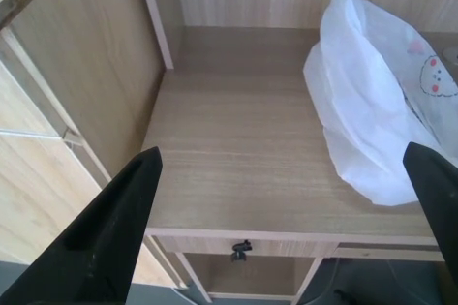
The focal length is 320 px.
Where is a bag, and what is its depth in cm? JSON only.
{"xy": [387, 105], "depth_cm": 43.3}
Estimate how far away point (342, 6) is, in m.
0.456
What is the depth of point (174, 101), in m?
0.567
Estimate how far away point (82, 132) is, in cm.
40.6
